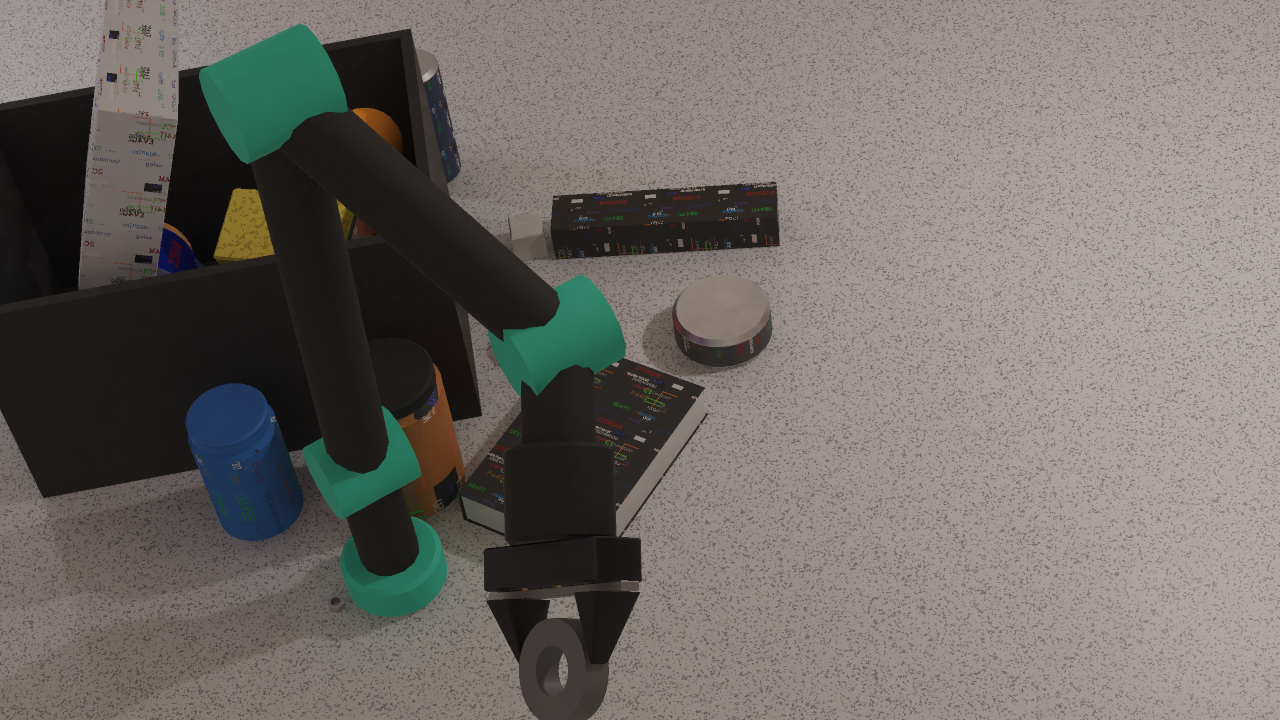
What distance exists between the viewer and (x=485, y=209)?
81.56 inches

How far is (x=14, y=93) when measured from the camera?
226.5 cm

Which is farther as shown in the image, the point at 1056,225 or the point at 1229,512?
the point at 1056,225

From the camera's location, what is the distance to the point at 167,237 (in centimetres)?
187.8

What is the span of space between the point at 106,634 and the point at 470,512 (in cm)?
30.7

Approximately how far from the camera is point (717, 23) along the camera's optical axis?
7.281 ft

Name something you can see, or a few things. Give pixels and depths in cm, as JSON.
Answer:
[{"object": "jar", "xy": [244, 462], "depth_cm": 175.3}, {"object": "box", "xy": [130, 142], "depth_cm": 169.2}]

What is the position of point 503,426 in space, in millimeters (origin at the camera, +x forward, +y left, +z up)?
(1886, 116, -57)

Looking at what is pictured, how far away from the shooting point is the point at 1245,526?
1.73m

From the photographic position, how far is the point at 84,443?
184.7cm

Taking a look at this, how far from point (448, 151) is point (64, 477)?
470 millimetres

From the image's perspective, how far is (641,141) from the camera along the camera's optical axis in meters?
2.11

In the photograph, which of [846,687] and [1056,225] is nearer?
[846,687]

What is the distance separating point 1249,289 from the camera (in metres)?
1.90

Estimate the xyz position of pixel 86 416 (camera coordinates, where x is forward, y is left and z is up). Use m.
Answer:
(1.824, 0.456, -0.047)

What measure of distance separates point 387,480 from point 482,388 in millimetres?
270

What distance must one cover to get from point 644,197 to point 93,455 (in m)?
0.54

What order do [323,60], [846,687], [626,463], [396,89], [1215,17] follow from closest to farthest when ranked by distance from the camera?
[323,60], [846,687], [626,463], [396,89], [1215,17]
